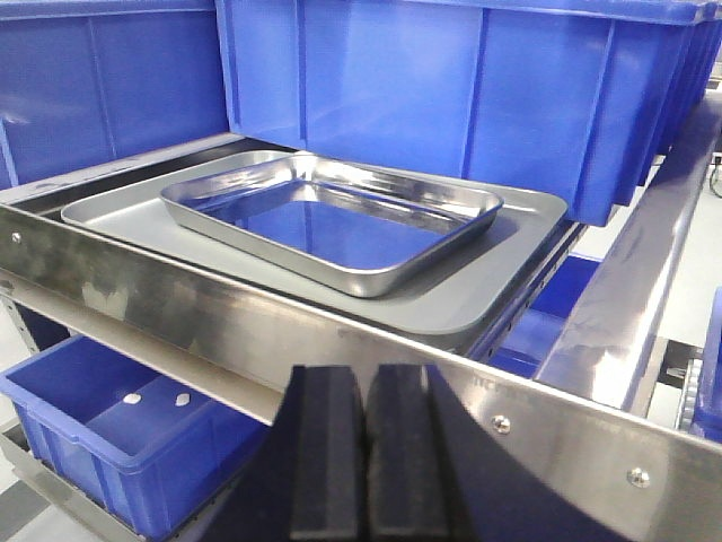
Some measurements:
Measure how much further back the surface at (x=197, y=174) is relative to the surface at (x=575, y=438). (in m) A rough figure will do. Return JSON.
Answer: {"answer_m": 0.33}
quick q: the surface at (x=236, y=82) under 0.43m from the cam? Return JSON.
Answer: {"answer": false}
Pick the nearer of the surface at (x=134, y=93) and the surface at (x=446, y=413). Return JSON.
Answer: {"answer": "surface at (x=446, y=413)"}
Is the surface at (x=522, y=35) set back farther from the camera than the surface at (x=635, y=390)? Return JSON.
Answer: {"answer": true}
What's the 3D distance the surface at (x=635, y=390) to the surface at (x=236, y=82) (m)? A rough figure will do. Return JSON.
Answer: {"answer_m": 0.54}
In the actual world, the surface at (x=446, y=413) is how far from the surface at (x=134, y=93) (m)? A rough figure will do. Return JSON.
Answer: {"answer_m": 0.59}
